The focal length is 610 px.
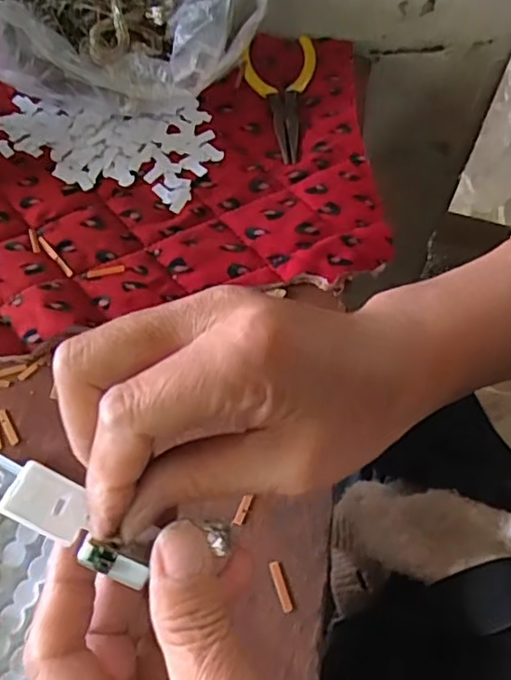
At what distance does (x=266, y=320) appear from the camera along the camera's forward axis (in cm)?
18.4

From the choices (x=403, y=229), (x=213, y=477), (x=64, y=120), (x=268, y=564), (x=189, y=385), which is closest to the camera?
(x=189, y=385)

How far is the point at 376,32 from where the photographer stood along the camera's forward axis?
43.7cm

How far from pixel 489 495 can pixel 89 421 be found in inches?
9.93

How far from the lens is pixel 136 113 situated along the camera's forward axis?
1.320ft

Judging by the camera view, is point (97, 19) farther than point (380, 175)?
No

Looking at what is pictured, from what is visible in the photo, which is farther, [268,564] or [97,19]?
[97,19]

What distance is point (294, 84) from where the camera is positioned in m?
0.416

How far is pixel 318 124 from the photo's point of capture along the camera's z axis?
40.6 cm

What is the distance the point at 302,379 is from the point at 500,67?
0.383 metres

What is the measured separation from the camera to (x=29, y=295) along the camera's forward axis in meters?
0.343

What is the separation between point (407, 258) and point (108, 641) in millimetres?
567

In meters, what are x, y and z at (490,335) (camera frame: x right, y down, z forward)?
(0.100, -0.002, 0.261)

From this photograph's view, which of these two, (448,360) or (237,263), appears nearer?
(448,360)

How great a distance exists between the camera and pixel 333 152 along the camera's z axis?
394 millimetres

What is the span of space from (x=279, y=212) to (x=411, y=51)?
186 millimetres

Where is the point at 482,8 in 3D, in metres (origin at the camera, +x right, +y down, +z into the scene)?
(0.156, -0.228, 0.415)

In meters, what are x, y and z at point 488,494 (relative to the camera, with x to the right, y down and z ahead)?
(0.133, 0.088, 0.355)

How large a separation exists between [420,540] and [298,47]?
340mm

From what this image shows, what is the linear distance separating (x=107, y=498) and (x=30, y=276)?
0.655 ft

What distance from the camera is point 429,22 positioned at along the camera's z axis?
16.87 inches

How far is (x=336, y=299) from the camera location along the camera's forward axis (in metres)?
0.358

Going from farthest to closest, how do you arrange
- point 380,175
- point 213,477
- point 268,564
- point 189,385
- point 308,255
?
point 380,175 → point 308,255 → point 268,564 → point 213,477 → point 189,385
